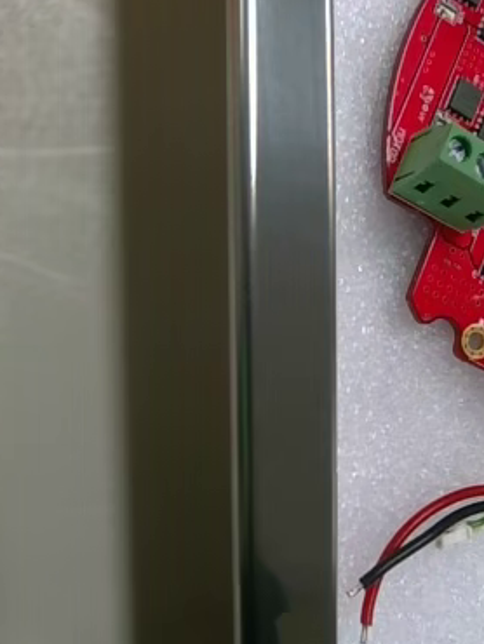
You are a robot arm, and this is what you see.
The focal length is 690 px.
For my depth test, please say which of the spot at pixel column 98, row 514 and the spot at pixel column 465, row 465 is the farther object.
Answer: spot at pixel column 465, row 465
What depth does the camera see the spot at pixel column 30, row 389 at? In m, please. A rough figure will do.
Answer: 0.10
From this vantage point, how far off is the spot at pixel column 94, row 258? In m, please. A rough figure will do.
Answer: 0.10
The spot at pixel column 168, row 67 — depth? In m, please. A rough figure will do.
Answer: 0.10
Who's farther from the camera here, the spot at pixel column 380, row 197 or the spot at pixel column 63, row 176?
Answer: spot at pixel column 380, row 197
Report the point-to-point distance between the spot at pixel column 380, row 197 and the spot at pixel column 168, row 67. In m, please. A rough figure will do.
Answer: 0.05
